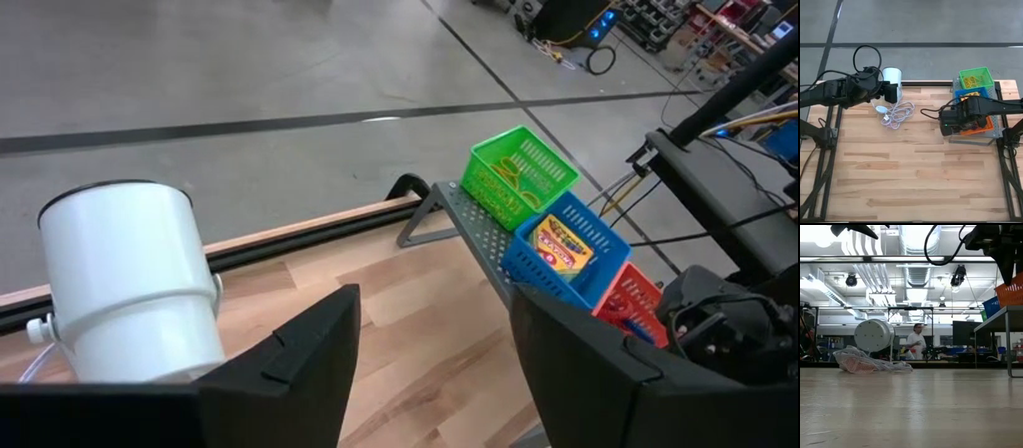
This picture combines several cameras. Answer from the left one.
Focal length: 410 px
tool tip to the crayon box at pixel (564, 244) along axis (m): 0.351
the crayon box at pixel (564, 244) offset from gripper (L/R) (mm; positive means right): 182
